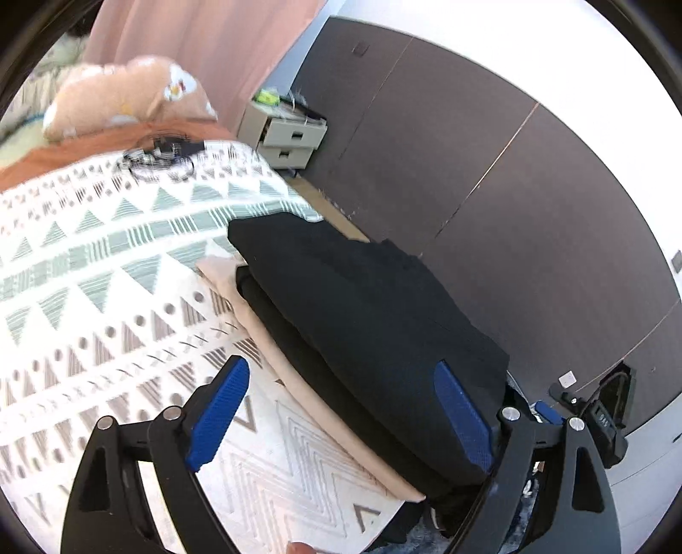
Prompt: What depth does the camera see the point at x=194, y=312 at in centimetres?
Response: 31 centimetres

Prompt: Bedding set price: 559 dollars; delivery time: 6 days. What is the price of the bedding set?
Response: The bedding set costs 559 dollars.

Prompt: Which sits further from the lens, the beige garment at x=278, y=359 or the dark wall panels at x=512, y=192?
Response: the dark wall panels

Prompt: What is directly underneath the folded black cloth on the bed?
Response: A beige folded cloth

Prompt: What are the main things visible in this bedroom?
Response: Bed, pillow, folded clothes, curtain, small drawer unit, cables, wall panels

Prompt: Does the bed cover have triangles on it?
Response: Yes, it does

